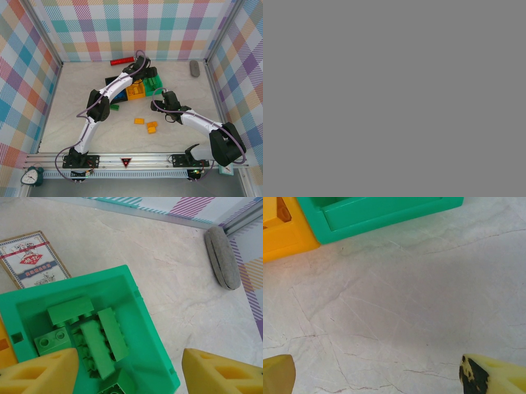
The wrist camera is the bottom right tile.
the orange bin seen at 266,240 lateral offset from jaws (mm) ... left: 98
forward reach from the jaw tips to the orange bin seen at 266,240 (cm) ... 11.4
